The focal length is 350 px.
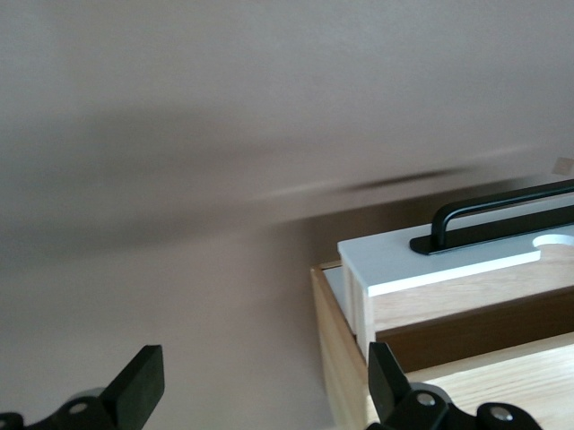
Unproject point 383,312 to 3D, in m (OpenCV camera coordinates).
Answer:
(0.095, 0.095, 0.352)

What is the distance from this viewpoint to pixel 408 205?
45.9cm

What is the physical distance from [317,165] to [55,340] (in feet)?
1.324

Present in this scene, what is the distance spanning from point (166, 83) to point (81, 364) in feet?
1.263

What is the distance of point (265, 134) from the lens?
0.391m

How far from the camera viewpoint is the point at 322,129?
400mm

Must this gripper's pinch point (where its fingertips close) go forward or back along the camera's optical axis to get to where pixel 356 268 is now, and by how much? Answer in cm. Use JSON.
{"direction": "forward", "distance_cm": 12.2}

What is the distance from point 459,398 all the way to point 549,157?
36.0cm

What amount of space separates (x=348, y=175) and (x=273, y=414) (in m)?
0.412

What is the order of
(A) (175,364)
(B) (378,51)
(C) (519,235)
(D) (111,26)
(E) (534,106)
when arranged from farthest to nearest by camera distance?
(A) (175,364) → (E) (534,106) → (B) (378,51) → (D) (111,26) → (C) (519,235)

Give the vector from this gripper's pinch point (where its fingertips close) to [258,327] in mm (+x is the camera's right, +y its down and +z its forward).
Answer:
(-34, 92, 328)

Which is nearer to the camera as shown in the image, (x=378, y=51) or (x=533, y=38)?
(x=378, y=51)

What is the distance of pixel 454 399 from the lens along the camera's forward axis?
29.7cm

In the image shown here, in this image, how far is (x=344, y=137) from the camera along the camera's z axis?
1.337ft

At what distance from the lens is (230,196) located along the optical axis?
1.349ft

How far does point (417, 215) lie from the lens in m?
0.467

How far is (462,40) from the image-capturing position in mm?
389

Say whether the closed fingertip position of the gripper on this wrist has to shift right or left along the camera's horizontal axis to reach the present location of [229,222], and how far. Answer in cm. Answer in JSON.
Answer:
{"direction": "left", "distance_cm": 6.3}

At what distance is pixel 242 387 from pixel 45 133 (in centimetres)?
42.8

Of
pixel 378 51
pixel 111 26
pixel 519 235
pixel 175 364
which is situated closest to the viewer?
pixel 519 235

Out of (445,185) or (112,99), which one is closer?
(112,99)

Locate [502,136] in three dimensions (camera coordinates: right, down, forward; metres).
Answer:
(0.274, -0.106, 0.444)

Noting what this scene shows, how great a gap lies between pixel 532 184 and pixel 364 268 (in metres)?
0.353

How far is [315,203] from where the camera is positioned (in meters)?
0.434

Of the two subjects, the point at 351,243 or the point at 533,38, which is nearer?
the point at 351,243

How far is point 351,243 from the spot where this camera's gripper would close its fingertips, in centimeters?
18.1

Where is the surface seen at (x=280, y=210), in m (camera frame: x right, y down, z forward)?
(-0.012, -0.010, 0.429)
